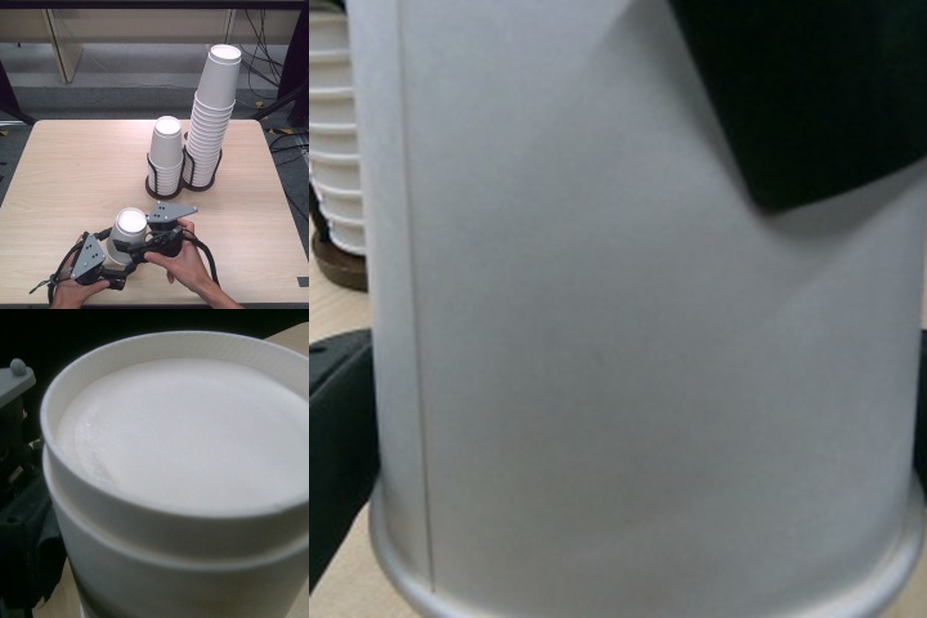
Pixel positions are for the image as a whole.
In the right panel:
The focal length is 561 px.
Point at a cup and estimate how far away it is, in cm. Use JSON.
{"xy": [624, 320], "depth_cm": 5.5}
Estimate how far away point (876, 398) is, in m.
0.062
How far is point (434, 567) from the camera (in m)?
0.069
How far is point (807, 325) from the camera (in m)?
0.057
